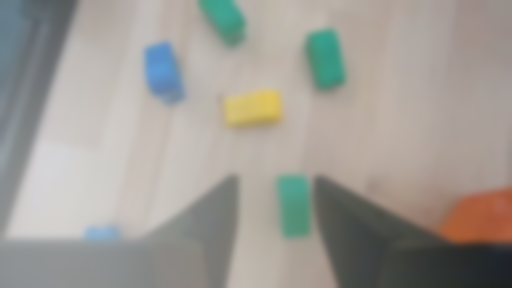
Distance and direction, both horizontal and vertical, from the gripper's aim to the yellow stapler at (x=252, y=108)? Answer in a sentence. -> Depth aside, aligning with the yellow stapler at (x=252, y=108) needs a move of 1.2 centimeters to the left and 1.9 centimeters up.
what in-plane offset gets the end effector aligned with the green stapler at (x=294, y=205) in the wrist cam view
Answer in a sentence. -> Pointing the fingers straight at the green stapler at (x=294, y=205) calls for a shift of 1.3 centimeters to the right and 3.2 centimeters down.
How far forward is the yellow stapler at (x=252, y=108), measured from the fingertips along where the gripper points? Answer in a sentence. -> Projected onto the approach axis, the distance from the fingertips to the yellow stapler at (x=252, y=108) comes to 6.3 centimeters.
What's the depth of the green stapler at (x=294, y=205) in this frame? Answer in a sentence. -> The photo places the green stapler at (x=294, y=205) at a depth of 15.3 centimeters.
